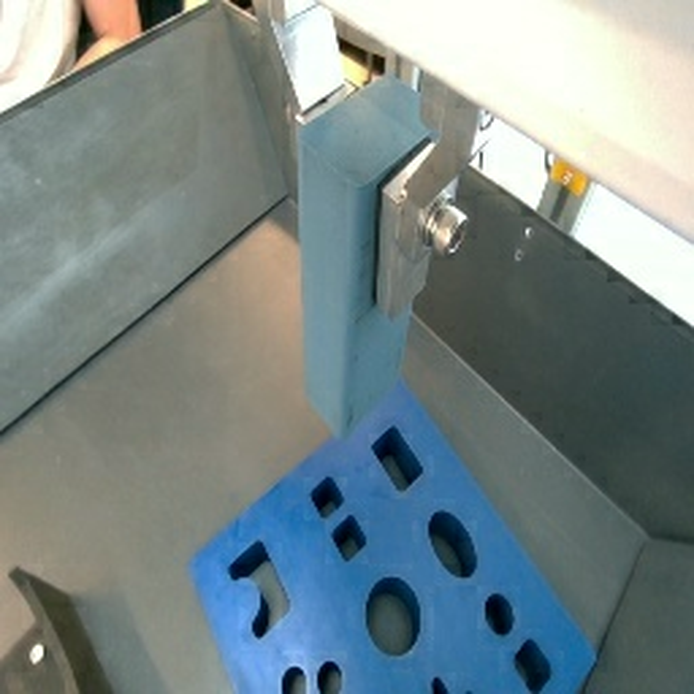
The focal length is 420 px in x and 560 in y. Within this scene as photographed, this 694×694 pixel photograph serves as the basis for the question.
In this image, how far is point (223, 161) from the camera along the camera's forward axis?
0.55 meters

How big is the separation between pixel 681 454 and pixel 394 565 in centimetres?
25.1

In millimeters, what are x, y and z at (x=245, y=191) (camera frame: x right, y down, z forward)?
(-127, -158, 572)

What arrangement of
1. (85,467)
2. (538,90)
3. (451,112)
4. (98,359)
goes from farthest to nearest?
1. (98,359)
2. (85,467)
3. (451,112)
4. (538,90)

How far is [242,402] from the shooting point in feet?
1.53

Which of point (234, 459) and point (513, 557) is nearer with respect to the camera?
point (513, 557)

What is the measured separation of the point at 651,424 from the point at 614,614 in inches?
5.16

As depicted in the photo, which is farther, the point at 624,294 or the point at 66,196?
the point at 66,196

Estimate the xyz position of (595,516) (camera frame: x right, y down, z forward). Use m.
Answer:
(0.249, 0.124, 0.408)

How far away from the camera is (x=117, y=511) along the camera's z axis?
1.361 feet

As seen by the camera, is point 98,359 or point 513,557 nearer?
point 513,557

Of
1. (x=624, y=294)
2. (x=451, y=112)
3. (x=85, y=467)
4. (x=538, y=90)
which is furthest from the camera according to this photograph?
(x=85, y=467)

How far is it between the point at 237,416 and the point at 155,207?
0.22 metres

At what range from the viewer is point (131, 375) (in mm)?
483

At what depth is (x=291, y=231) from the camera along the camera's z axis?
0.58m

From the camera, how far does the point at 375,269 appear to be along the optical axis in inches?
5.30

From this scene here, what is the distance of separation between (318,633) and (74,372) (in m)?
0.36

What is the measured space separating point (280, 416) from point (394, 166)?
14.33 inches

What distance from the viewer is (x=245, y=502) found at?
417 mm

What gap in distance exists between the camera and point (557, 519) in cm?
40.8

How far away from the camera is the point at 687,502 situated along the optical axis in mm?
362

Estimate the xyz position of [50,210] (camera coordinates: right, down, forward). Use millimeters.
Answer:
(-305, -108, 442)
